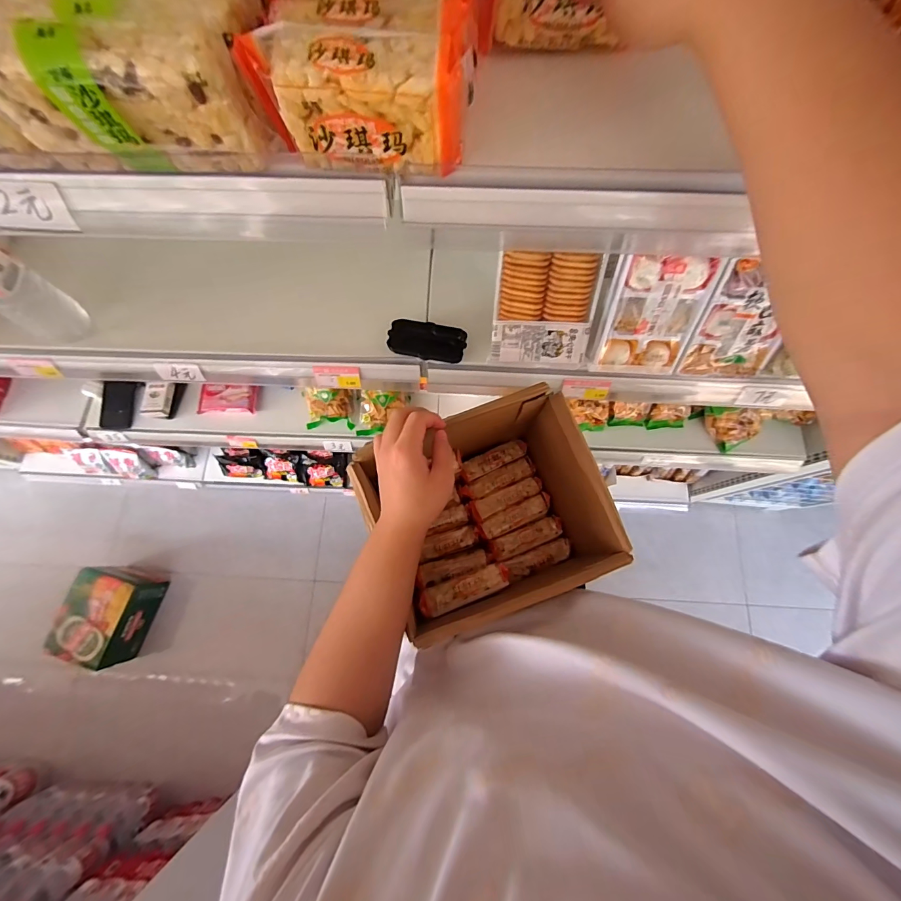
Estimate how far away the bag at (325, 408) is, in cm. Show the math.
Edge pixels: (303, 395), (354, 395)
True span ~ 12.5 cm
Apparent span = 354 - 303 = 51 px
Focal length ~ 390 px
Depth = focal length * true span / apparent span = 390 * 12.5 / 51 = 95.6 cm
